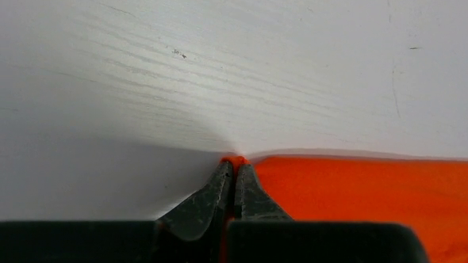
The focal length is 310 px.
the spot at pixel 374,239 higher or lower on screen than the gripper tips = lower
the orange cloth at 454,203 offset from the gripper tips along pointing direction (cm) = 4.9
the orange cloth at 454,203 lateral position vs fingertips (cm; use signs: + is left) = -19.1
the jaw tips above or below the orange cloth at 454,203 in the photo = above
